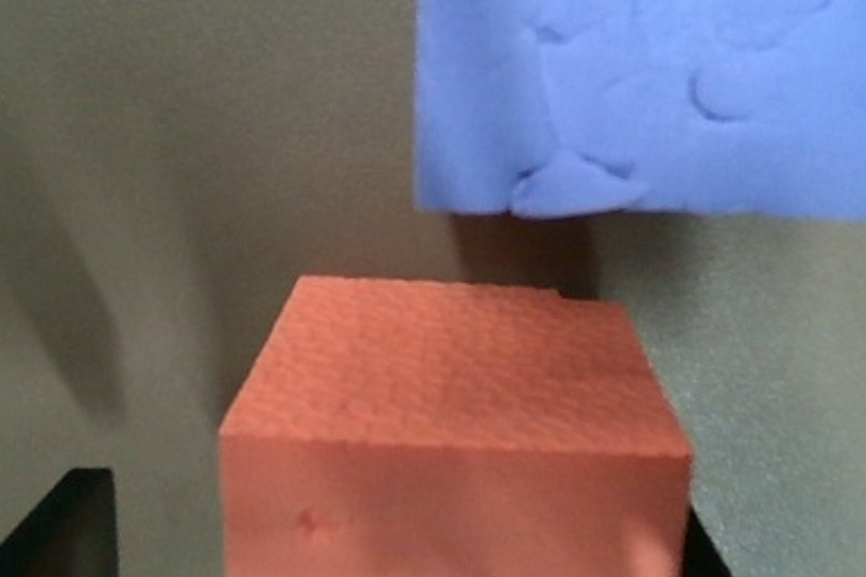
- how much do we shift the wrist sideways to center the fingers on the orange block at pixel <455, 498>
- Maybe 1.4 centimetres to the right.
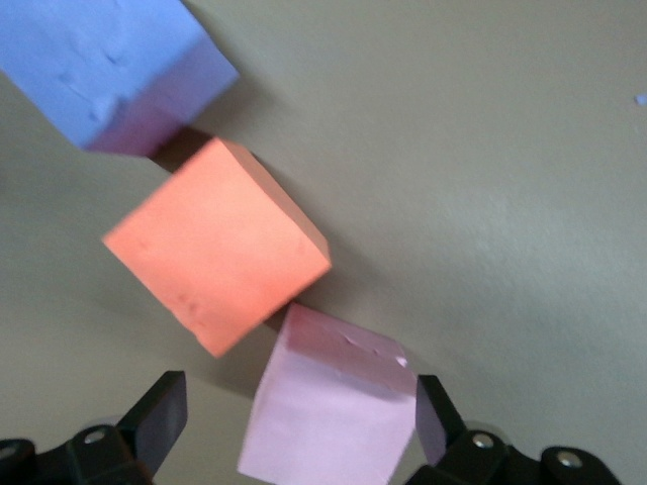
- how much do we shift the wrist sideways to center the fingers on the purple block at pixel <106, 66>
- Maybe 6.6 centimetres to the left.
